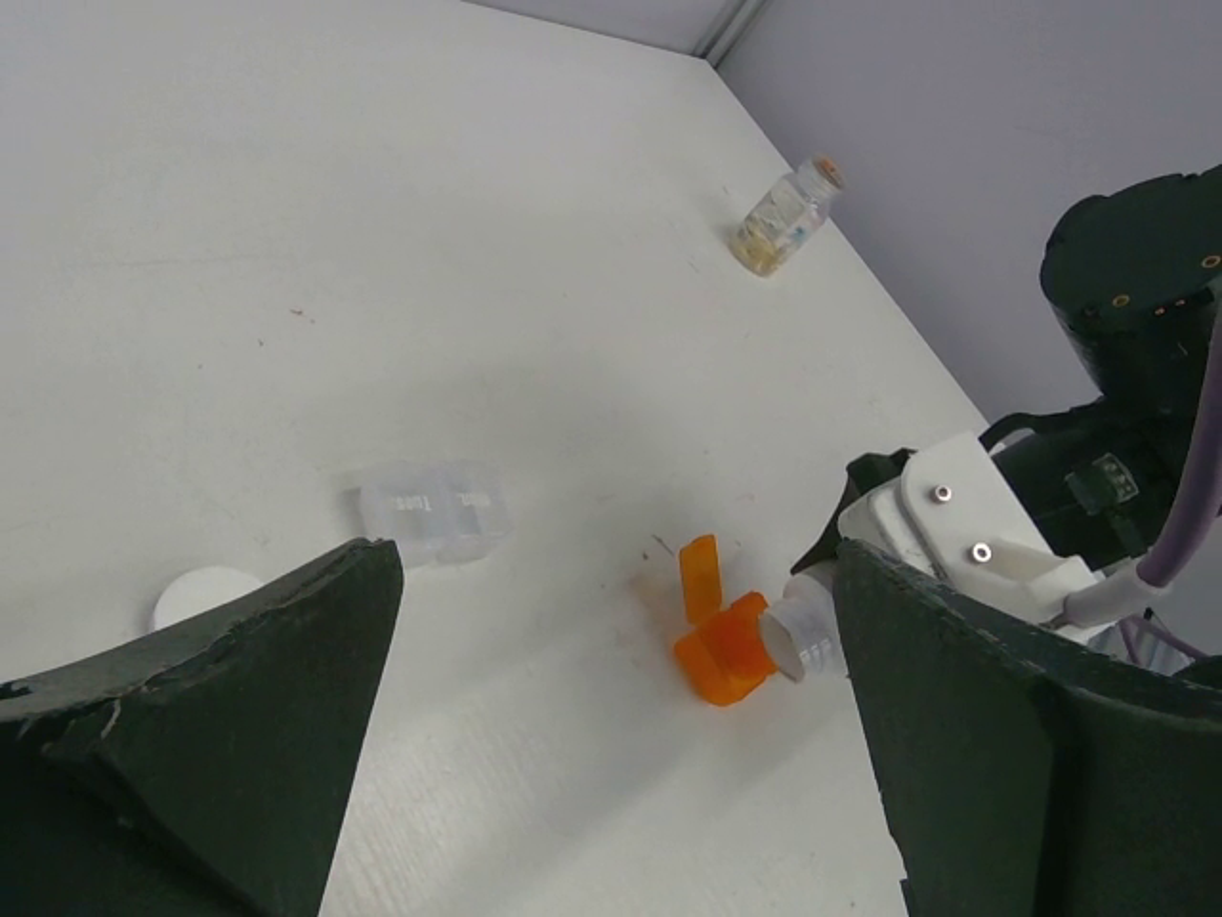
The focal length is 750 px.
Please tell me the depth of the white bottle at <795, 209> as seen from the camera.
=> roughly 591 millimetres
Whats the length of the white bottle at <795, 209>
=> roughly 102 millimetres
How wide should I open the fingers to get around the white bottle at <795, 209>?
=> roughly 49 millimetres
